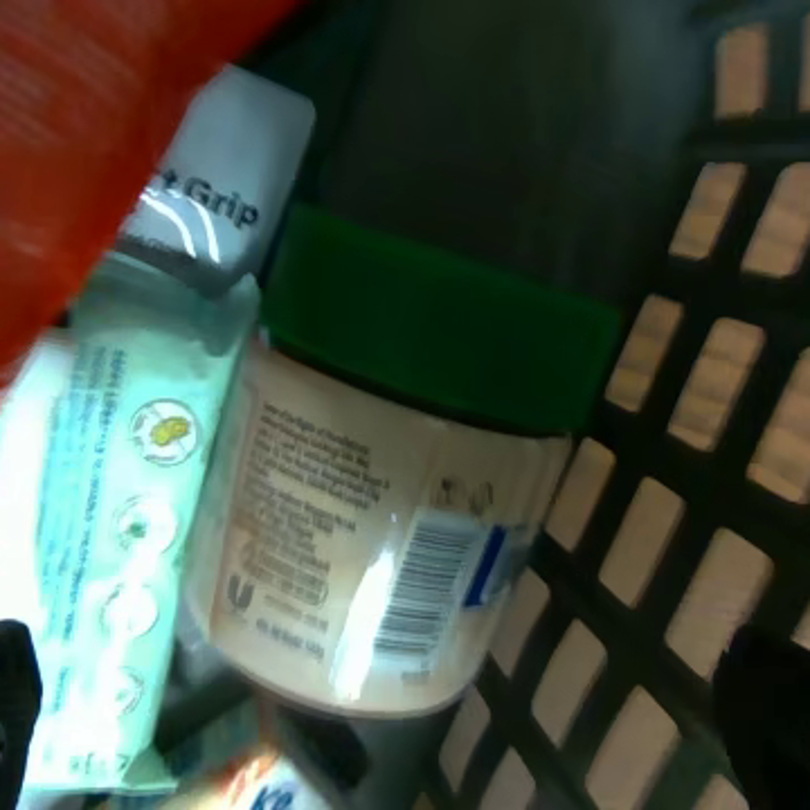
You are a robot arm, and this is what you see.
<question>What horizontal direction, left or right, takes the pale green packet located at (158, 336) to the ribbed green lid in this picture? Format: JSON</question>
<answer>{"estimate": "right"}</answer>
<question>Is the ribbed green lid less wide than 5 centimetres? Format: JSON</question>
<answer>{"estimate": true}</answer>
